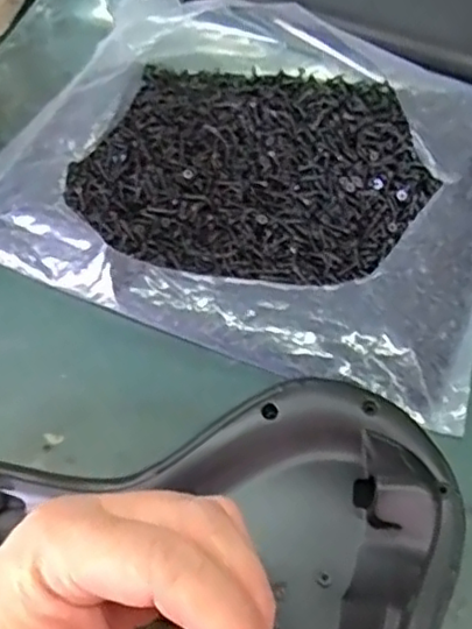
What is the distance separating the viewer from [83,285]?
16.21 inches

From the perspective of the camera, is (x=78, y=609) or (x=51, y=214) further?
(x=51, y=214)

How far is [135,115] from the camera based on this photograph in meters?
0.451

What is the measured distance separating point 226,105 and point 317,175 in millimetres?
77

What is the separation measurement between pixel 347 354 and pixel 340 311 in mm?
24

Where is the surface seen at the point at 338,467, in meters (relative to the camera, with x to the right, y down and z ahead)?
(0.044, 0.065, 0.309)

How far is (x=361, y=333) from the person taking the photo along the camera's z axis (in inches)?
15.17

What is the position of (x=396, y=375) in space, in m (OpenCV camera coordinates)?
(0.084, 0.032, 0.380)

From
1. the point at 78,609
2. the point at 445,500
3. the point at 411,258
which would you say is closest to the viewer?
the point at 78,609

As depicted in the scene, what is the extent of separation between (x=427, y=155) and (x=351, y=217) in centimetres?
5.7

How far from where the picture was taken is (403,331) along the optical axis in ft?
1.275

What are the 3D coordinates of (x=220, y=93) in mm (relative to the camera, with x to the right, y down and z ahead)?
(-9, -140, 470)

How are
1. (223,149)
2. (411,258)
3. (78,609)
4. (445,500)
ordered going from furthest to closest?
(223,149)
(411,258)
(445,500)
(78,609)

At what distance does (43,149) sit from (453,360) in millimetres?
271

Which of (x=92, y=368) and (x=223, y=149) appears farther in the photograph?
(x=223, y=149)

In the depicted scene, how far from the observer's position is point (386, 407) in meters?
0.315

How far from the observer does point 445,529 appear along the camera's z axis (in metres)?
0.299

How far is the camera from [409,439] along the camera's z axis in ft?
1.025

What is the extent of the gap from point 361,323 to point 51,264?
176 mm

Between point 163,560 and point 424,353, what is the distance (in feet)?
0.780

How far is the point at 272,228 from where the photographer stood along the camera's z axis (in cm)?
42.3

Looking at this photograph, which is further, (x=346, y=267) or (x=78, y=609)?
(x=346, y=267)

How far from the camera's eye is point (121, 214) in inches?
16.75
